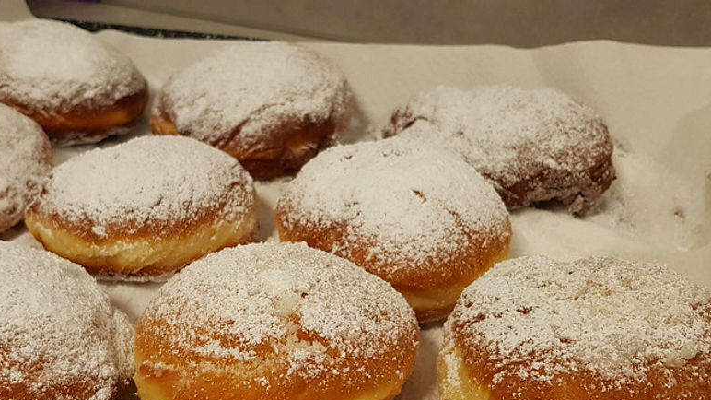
1. In this picture, how far from the camera is the fried doughnut at x=273, y=350? A rough figure will do. Say it as you would aloud.
Thirty centimetres
